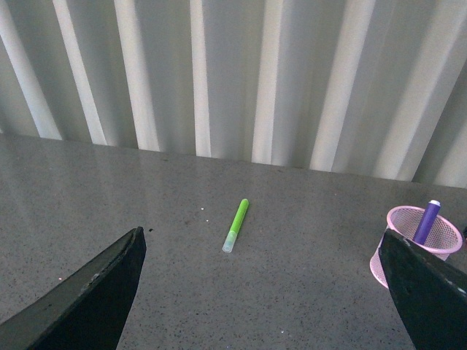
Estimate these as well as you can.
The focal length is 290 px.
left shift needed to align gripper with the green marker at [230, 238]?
Yes
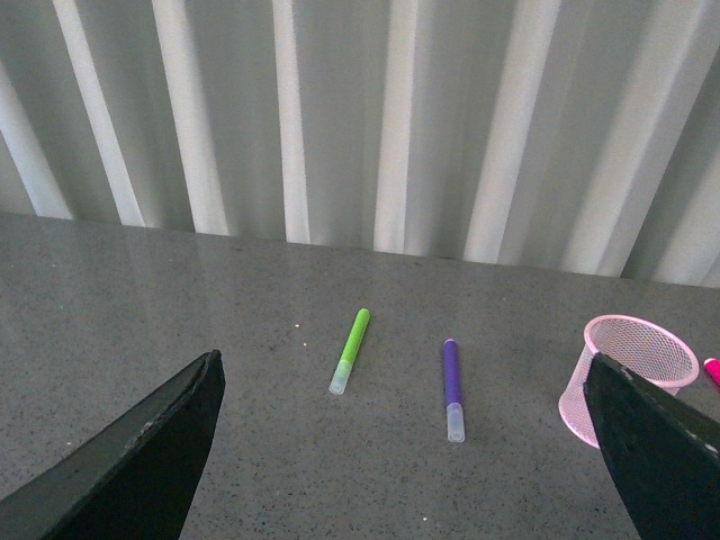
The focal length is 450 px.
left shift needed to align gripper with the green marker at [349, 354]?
Yes
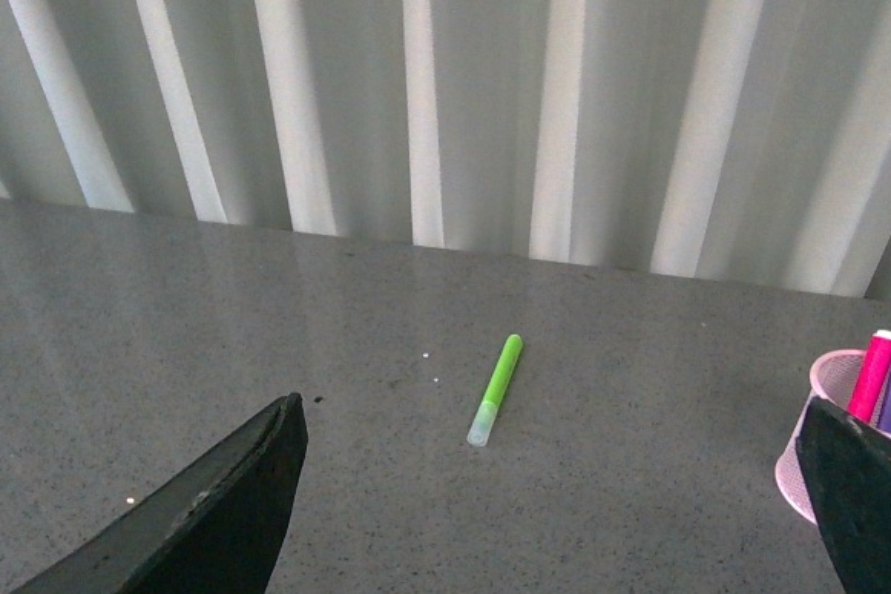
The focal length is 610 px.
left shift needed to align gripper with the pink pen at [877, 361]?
No
